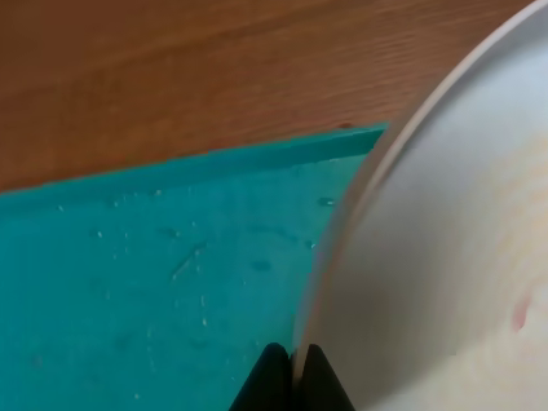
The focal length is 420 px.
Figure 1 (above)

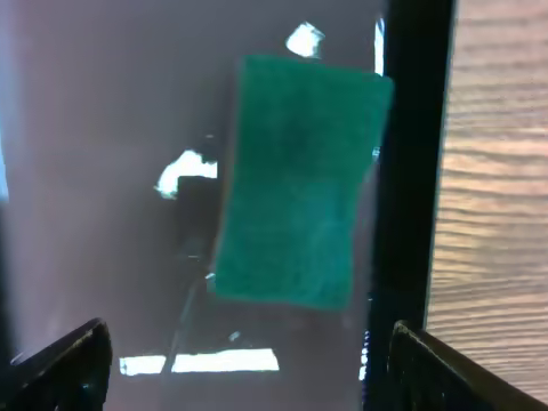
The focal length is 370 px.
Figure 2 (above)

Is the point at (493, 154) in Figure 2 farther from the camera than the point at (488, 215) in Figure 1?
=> Yes
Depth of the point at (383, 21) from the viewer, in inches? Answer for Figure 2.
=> 6.0 inches
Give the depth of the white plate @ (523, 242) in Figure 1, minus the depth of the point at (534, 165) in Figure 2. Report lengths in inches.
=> -2.6 inches
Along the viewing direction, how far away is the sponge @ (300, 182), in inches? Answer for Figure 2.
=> 5.4 inches
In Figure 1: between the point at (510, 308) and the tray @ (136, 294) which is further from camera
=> The tray @ (136, 294)
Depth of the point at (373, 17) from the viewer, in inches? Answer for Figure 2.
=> 6.0 inches
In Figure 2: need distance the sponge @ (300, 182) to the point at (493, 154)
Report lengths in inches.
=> 3.8 inches
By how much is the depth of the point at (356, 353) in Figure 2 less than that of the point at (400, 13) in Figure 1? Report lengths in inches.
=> 4.1 inches
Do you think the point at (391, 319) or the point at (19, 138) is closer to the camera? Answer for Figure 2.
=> The point at (19, 138)
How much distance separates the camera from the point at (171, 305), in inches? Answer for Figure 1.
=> 11.9 inches
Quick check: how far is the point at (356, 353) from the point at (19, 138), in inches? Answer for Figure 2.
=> 7.1 inches
